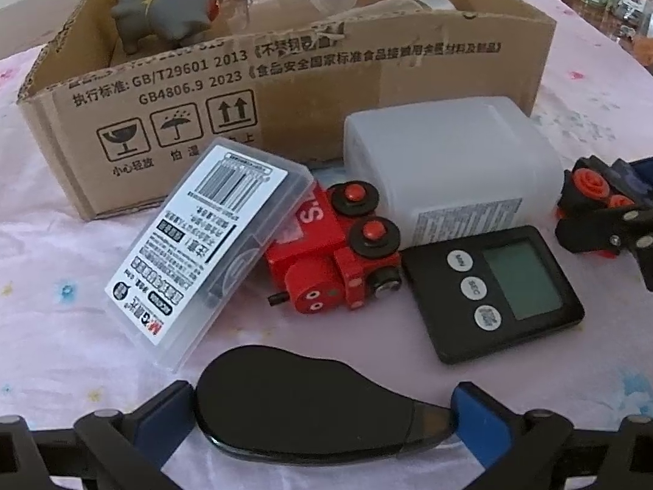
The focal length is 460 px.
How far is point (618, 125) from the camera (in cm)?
25.8
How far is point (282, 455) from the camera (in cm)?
13.1
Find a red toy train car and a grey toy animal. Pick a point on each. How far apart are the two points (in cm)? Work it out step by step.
Red toy train car: at (333, 254), depth ≈ 16.3 cm
Grey toy animal: at (178, 13), depth ≈ 25.2 cm
Difference in the image plane ≈ 19.5 cm
Depth difference = 25.2 − 16.3 = 8.9 cm
Straight-line distance = √(difference in the image plane² + depth difference²) = √(19.5² + 8.9²) = 21.4 cm
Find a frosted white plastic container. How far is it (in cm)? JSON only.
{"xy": [451, 169], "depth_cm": 16.8}
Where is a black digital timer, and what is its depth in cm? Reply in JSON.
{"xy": [496, 290], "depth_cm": 17.2}
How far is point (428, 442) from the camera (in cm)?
13.3
